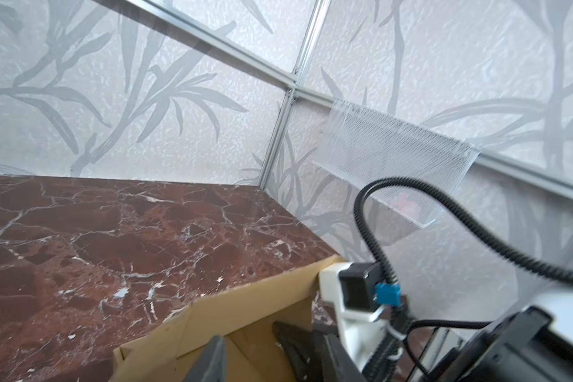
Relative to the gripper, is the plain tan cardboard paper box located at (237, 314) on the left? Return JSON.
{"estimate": true}
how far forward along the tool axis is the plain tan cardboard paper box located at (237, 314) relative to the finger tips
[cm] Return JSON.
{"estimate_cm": 6.7}
